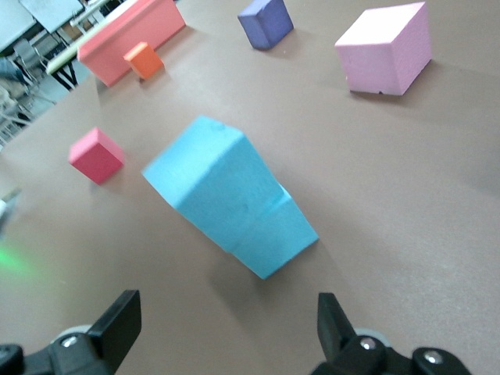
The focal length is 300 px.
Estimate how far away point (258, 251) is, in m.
0.23
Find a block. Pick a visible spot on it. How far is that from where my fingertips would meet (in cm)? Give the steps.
Where the fingertips would meet: pixel (232, 298), depth ≈ 16.4 cm
Block: pixel (384, 50), depth ≈ 27.8 cm
Forward = object depth - fingertip depth = 27.8 - 16.4 = 11.4 cm
Right of the fingertips ≈ 13.4 cm
Down from the fingertips ≈ -18.8 cm
Straight-line distance = √(forward² + right² + down²) = √(11.4² + 13.4² + (-18.8)²) = 25.7 cm
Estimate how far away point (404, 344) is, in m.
0.18
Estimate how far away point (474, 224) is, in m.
0.20
